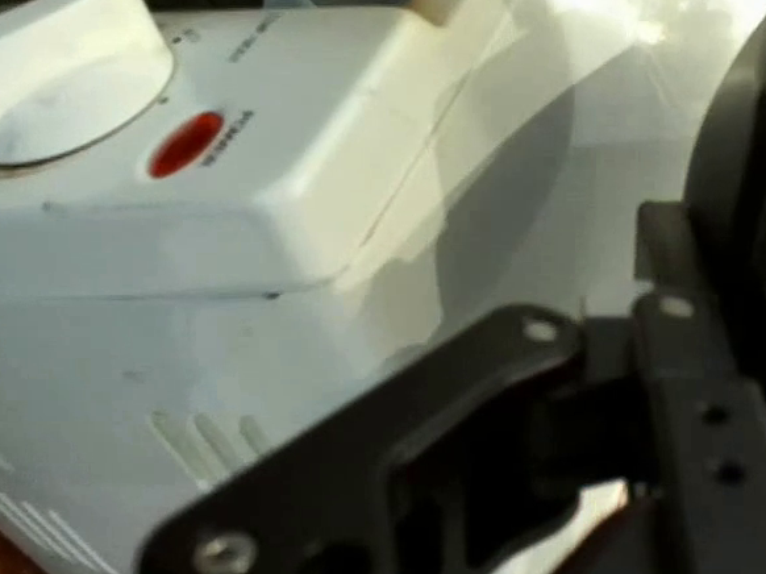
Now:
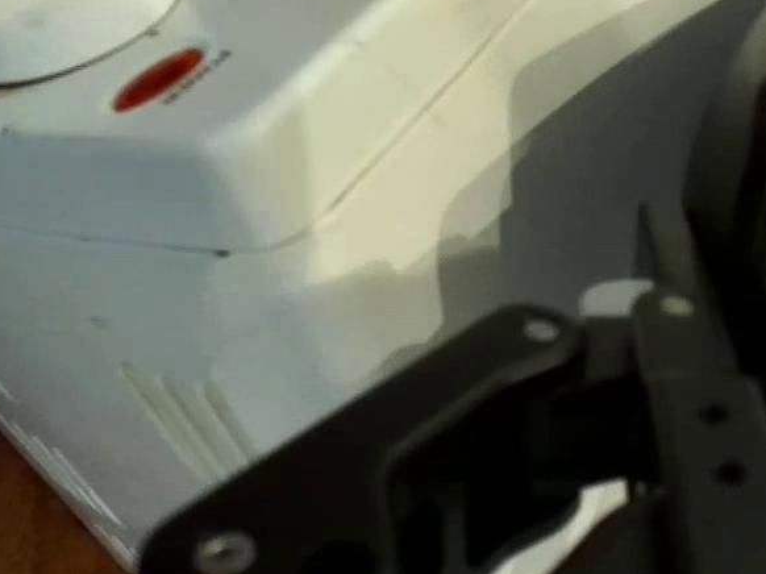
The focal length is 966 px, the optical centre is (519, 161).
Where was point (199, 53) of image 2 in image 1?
[218, 115]
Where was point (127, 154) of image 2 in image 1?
[179, 216]
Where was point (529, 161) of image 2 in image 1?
[507, 180]
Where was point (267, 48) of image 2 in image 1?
[286, 105]
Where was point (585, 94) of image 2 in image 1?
[543, 112]
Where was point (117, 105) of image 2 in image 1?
[154, 172]
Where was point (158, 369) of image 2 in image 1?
[191, 412]
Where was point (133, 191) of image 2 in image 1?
[182, 249]
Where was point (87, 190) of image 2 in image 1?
[132, 253]
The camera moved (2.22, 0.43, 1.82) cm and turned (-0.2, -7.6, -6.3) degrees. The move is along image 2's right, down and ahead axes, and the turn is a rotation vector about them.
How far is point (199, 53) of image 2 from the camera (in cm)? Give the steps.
Same point in image 1: (218, 115)
Lens distortion: small
Corrected for the turn = (218, 115) rotated by (0.2, 7.6, 6.3) degrees = (360, 88)
Parallax in x = 360 - 199 = 161 px
Pixels from centre = 360 - 519 = -159 px
Depth = (focal length * move right - pixels from centre * move ahead) / parallax = (966 * 2.22 - (-159) * 1.82) / 161 = (2144.52 - (-289.38)) / 161 = 2433.9 / 161 = 15.1 cm
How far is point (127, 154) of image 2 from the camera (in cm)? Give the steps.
Same point in image 1: (179, 216)
Lens distortion: small
Corrected for the turn = (179, 216) rotated by (0.2, 7.6, 6.3) degrees = (314, 181)
Parallax in x = 314 - 127 = 187 px
Pixels from centre = 314 - 519 = -205 px
Depth = (focal length * move right - pixels from centre * move ahead) / parallax = (966 * 2.22 - (-205) * 1.82) / 187 = (2144.52 - (-373.1)) / 187 = 2517.62 / 187 = 13.5 cm
